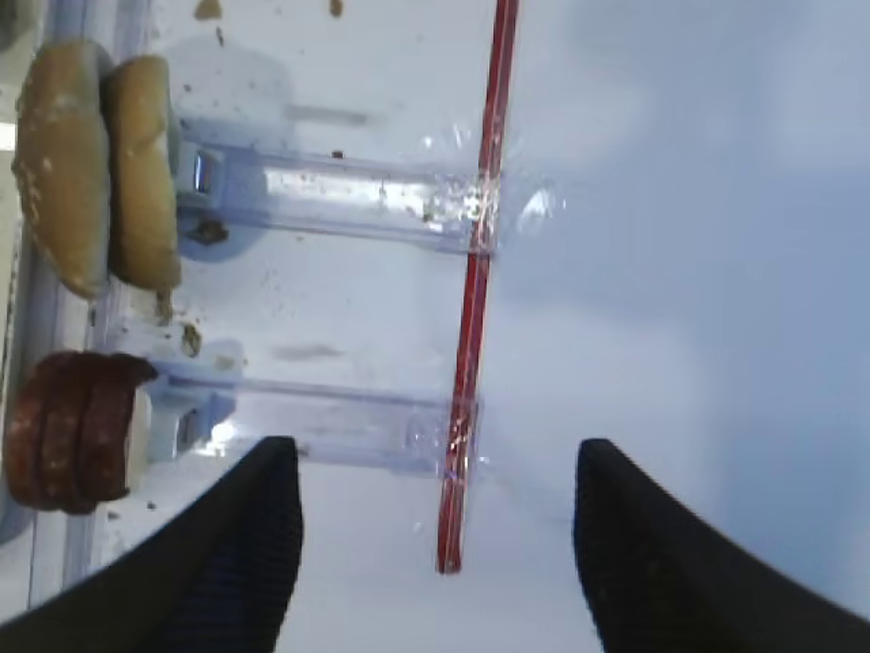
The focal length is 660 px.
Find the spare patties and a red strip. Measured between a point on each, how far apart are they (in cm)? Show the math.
Spare patties: pixel (67, 429), depth ≈ 24.2 cm
Red strip: pixel (472, 312), depth ≈ 31.1 cm
Offset across the image ≈ 15.6 cm
Depth offset = 31.1 - 24.2 = 6.9 cm
Total distance = sqrt(offset across the image^2 + depth offset^2) = sqrt(15.6^2 + 6.9^2) = 17.1 cm
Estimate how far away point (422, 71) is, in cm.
30.7
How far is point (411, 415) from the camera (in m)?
0.311
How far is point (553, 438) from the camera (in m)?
0.315
